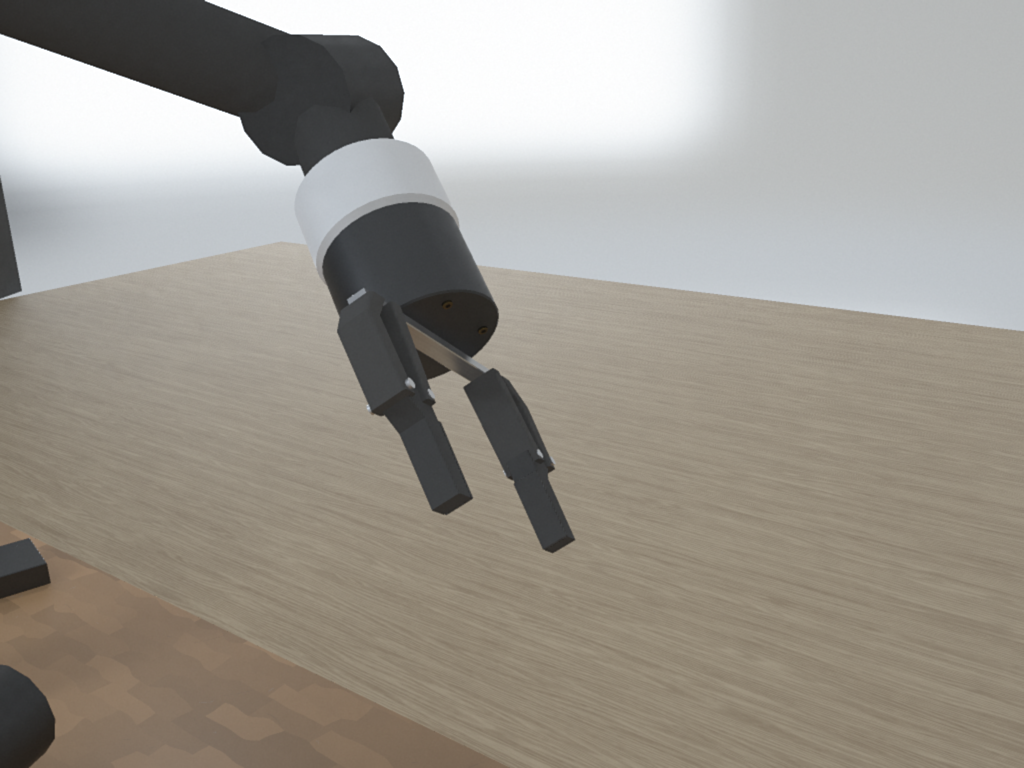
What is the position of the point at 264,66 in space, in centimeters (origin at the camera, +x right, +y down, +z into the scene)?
(-12.5, -16.0, 50.5)

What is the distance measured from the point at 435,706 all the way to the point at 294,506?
3.402 feet

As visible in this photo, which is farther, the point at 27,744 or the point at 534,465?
the point at 27,744

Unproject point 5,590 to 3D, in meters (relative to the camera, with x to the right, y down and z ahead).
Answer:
(-0.497, 0.203, 0.984)

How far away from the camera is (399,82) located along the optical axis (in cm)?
56.1

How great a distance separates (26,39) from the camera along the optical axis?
1.577 feet

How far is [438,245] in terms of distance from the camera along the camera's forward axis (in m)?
0.454

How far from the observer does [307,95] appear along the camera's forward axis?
0.507 m

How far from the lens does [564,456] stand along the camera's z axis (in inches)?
121.66

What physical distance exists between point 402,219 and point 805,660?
1.809 metres

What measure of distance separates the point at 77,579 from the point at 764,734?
127.4 cm

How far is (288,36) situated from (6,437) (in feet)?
10.995

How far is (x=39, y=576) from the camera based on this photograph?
1.001 metres

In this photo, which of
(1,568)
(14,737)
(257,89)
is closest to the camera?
(257,89)

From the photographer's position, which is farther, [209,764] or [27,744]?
[209,764]

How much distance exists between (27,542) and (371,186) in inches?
30.52

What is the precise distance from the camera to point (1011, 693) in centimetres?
190.1

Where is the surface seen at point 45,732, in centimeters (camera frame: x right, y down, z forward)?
(-26.9, 20.1, 57.9)

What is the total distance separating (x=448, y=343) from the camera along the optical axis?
0.471m

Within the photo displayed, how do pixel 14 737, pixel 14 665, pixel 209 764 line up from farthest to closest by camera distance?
pixel 14 665 > pixel 209 764 > pixel 14 737

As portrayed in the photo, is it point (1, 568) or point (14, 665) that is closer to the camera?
point (14, 665)

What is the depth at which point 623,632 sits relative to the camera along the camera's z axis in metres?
2.145

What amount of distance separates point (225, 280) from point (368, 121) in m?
5.525
